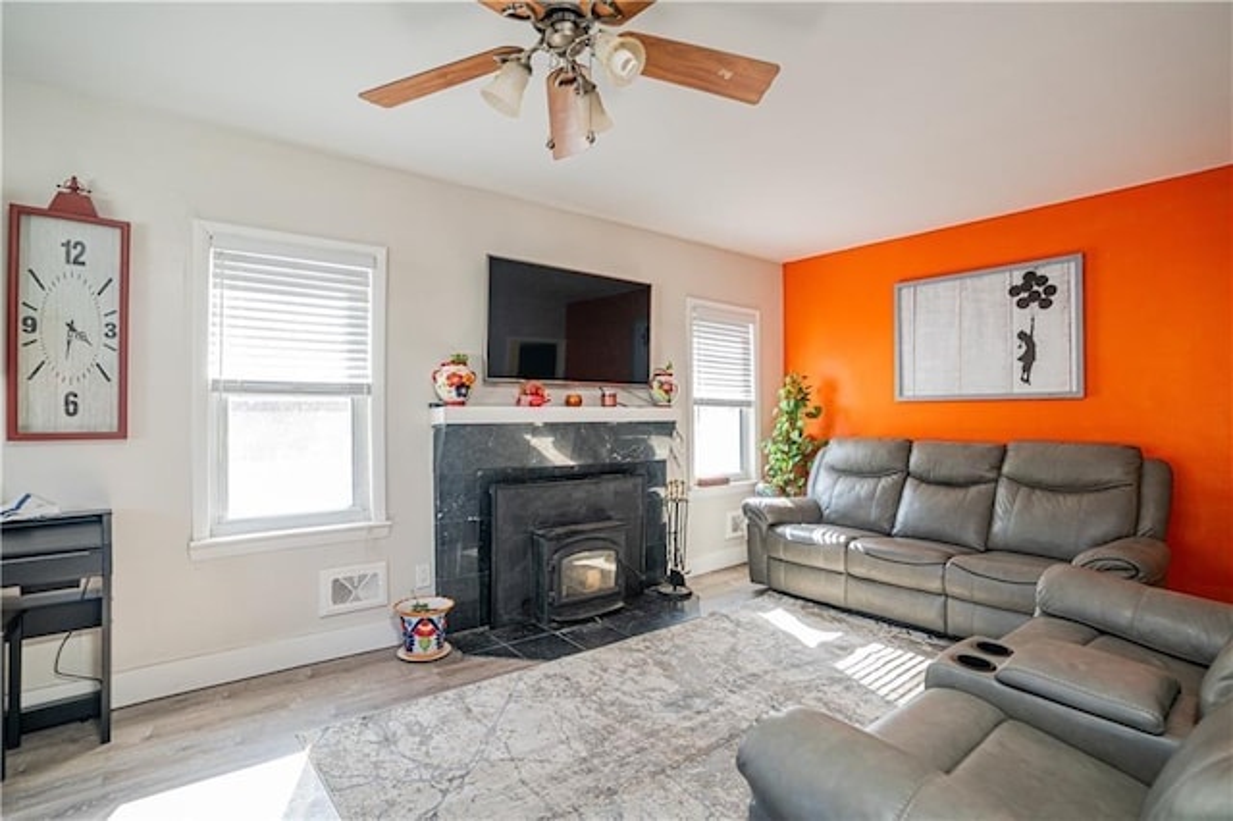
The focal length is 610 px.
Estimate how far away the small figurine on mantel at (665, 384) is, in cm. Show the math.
Edges: (666, 362), (666, 406)
True size ≈ 32.5 cm
Size in pixels = 406 - 362 = 44 px
Depth = focal length · true size / size in pixels = 610 · 32.5 / 44 = 450.6 cm
